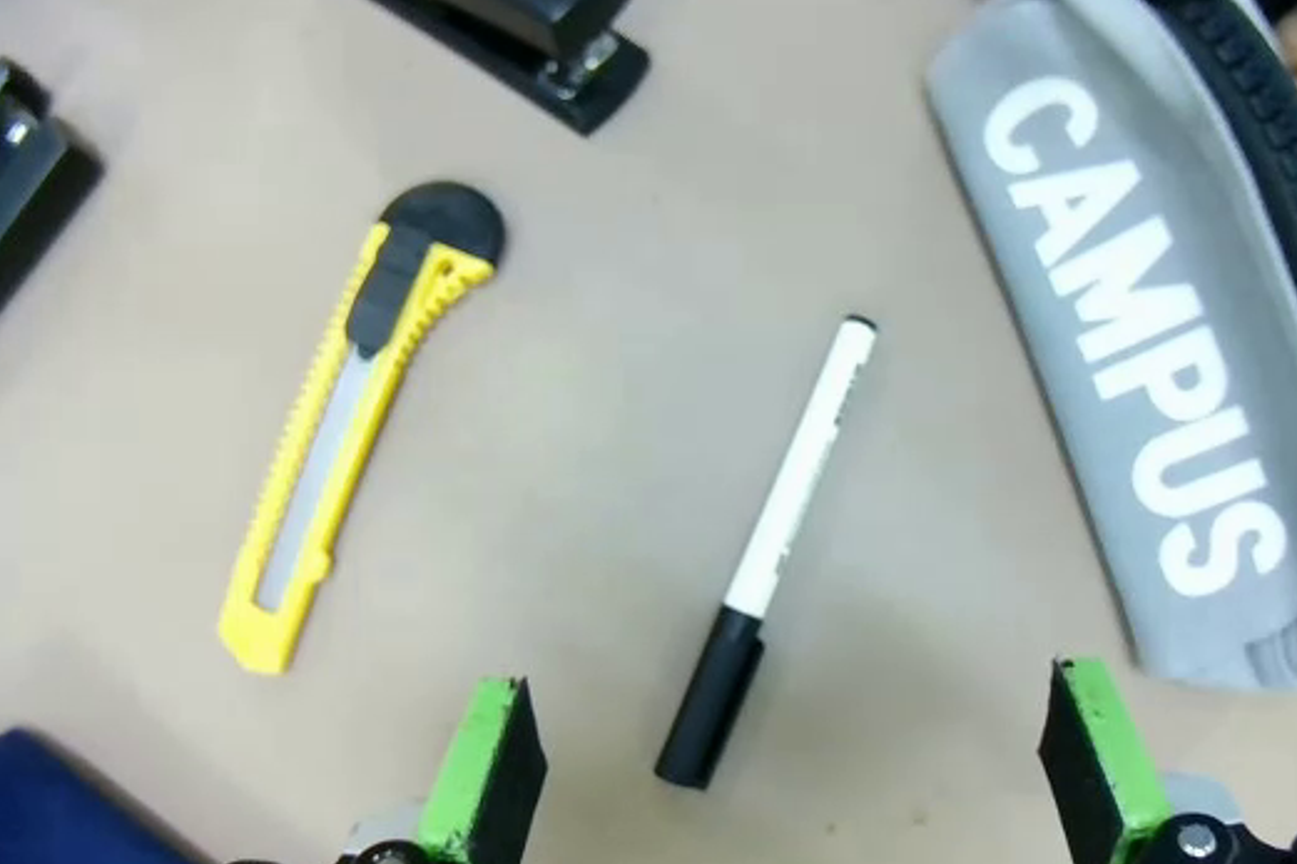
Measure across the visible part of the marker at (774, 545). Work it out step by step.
Actual size ~ 13.7 cm
Endpoints: (678, 783), (867, 320)
Apparent size = sqrt((867 - 678)**2 + (783 - 320)**2) = 500 px
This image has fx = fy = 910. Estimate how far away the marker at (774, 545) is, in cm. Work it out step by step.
Distance = focal length * actual size / apparent size = 910 * 13.7 / 500 = 24.9 cm
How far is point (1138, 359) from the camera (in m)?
0.233
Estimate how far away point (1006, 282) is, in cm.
26.2
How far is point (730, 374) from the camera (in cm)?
25.2
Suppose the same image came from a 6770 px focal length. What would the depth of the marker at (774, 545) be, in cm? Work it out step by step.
Distance = focal length * actual size / apparent size = 6770 * 13.7 / 500 = 185.5 cm
